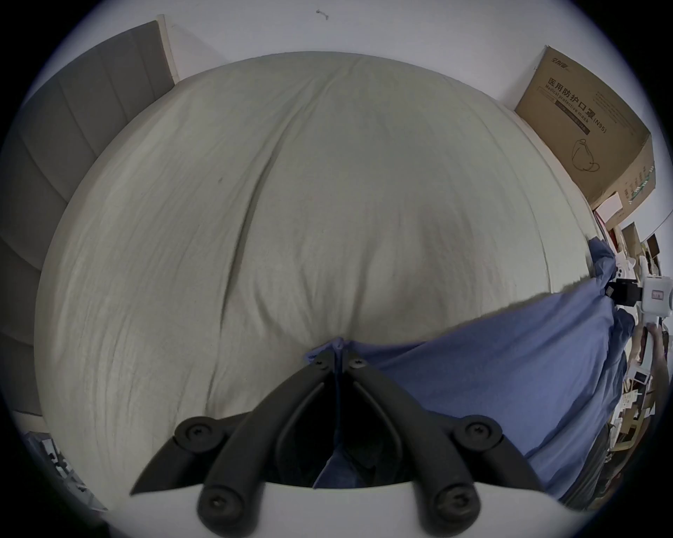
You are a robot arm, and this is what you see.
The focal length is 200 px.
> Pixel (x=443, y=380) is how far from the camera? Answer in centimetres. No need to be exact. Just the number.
10
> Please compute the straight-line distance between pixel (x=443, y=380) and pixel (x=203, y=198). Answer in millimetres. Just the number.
203
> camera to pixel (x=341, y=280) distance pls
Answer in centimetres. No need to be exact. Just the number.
11
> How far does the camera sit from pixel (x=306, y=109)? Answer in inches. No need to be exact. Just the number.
7
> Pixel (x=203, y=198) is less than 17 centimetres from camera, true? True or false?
True
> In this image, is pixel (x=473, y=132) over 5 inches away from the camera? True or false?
True
